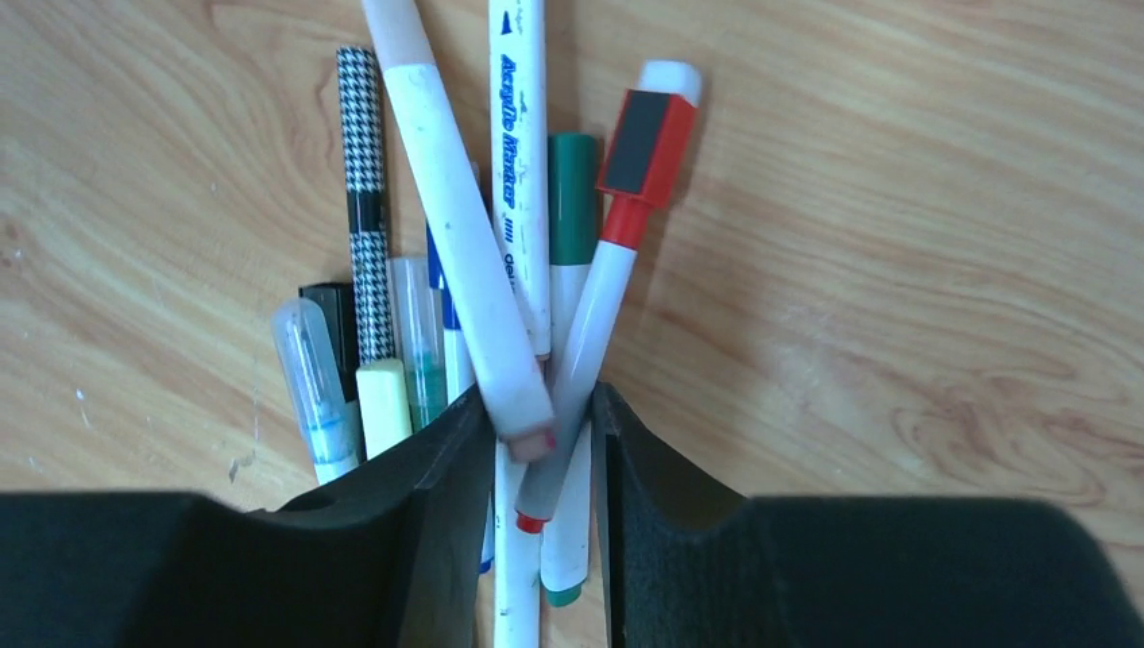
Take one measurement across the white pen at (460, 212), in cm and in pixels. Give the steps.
Actual size: about 1.3 cm
Opposite edges: (428, 223), (483, 205)
Apparent size = sqrt((483 - 428)^2 + (223 - 205)^2) = 58 px
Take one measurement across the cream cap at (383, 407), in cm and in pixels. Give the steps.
Actual size: about 1.3 cm
Opposite edges: (360, 411), (408, 404)
Apparent size = sqrt((408 - 360)^2 + (411 - 404)^2) = 49 px
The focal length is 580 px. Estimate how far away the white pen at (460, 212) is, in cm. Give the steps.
Distance = focal length * actual size / apparent size = 580 * 1.3 / 58 = 13.0 cm
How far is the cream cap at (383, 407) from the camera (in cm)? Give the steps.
Distance = focal length * actual size / apparent size = 580 * 1.3 / 49 = 15.4 cm
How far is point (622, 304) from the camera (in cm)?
14.6
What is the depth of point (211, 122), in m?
0.17
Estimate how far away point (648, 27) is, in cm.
13.2
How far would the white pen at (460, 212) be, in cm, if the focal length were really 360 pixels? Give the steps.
Distance = focal length * actual size / apparent size = 360 * 1.3 / 58 = 8.1 cm
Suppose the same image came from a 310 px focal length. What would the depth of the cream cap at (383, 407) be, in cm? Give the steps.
Distance = focal length * actual size / apparent size = 310 * 1.3 / 49 = 8.2 cm
